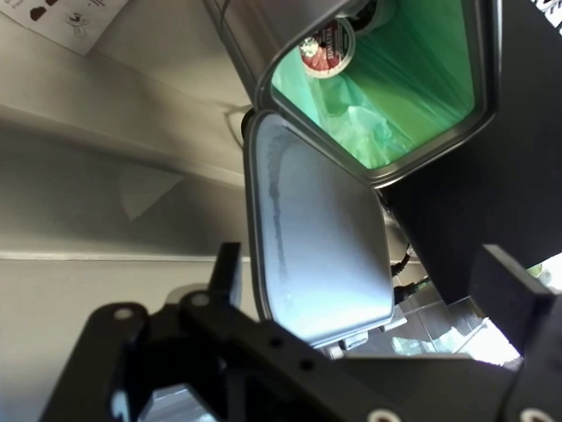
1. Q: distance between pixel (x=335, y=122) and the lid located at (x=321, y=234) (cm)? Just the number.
11
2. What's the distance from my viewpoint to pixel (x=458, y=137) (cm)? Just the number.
36
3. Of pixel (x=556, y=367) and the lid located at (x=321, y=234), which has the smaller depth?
pixel (x=556, y=367)
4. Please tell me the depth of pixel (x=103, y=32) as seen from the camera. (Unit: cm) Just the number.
37
